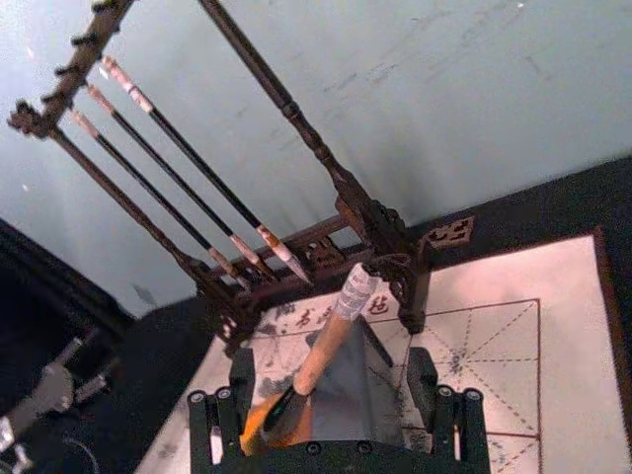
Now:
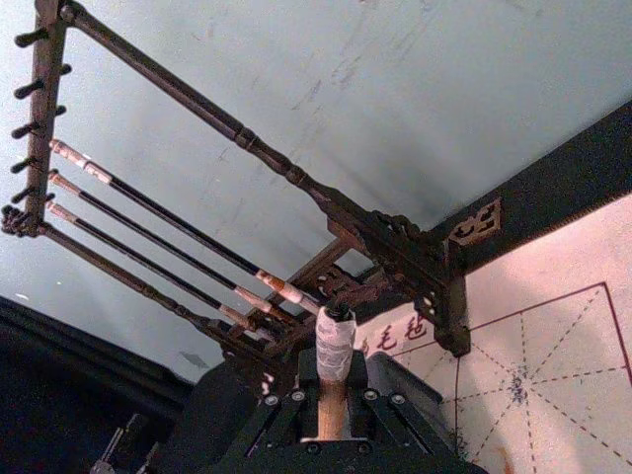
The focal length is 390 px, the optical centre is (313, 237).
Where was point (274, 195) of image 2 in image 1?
[278, 160]
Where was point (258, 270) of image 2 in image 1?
[259, 224]
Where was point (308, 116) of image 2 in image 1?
[334, 101]
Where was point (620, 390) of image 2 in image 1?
[529, 374]
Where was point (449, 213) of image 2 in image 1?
[427, 218]
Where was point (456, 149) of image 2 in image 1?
[450, 166]
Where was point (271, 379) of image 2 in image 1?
[233, 324]
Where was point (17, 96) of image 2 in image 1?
[94, 10]
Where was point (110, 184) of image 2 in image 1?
[149, 113]
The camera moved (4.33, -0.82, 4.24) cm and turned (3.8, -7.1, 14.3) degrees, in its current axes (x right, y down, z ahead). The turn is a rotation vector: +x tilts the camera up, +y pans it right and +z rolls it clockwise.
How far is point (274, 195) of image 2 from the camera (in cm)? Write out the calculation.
In image 1: (278, 160)
Lens distortion: small
Corrected for the turn = (278, 160) rotated by (-3.8, 7.1, -14.3) degrees = (312, 192)
Parallax in x = 312 − 274 = 38 px
Pixels from centre = 312 − 313 = -1 px
Depth = (focal length × move right − pixels from centre × move ahead) / parallax = (390 × 4.33 − (-1) × 4.24) / 38 = (1688.7 − (-4.24)) / 38 = 1692.94 / 38 = 44.6 cm
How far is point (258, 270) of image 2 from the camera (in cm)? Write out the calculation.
In image 1: (259, 224)
Lens distortion: small
Corrected for the turn = (259, 224) rotated by (-3.8, 7.1, -14.3) degrees = (309, 257)
Parallax in x = 309 − 258 = 51 px
Pixels from centre = 309 − 313 = -4 px
Depth = (focal length × move right − pixels from centre × move ahead) / parallax = (390 × 4.33 − (-4) × 4.24) / 51 = (1688.7 − (-16.96)) / 51 = 1705.66 / 51 = 33.4 cm
